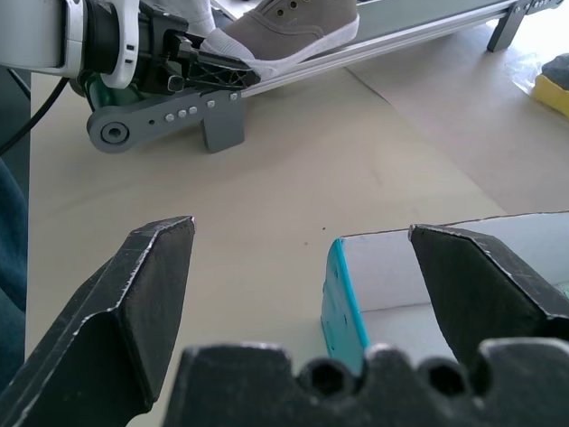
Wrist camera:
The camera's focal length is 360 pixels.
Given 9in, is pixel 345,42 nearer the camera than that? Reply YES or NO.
NO
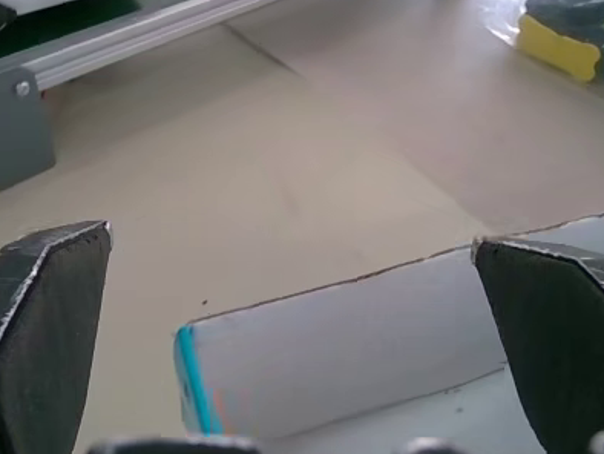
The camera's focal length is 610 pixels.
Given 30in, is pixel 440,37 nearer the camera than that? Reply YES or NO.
YES
